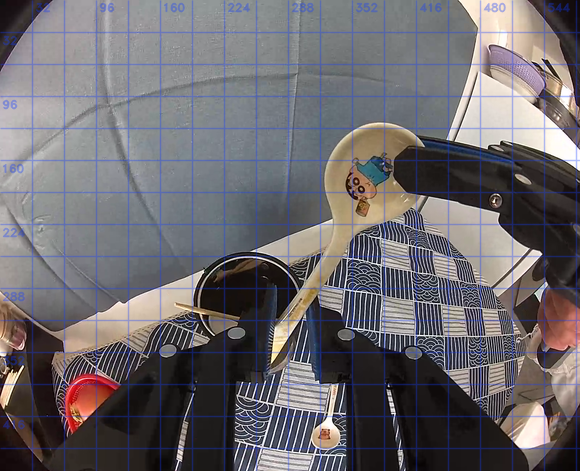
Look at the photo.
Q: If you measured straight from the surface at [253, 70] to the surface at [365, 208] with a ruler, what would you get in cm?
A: 19.9 centimeters
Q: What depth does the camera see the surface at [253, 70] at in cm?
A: 18.6 centimeters
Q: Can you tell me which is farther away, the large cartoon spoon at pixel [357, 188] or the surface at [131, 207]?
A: the surface at [131, 207]
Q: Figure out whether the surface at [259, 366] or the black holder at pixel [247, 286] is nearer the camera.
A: the surface at [259, 366]
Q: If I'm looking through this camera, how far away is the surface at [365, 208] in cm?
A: 9.4 centimeters
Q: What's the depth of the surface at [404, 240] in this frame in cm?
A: 47.9 centimeters
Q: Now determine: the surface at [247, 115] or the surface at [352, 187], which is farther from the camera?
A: the surface at [247, 115]
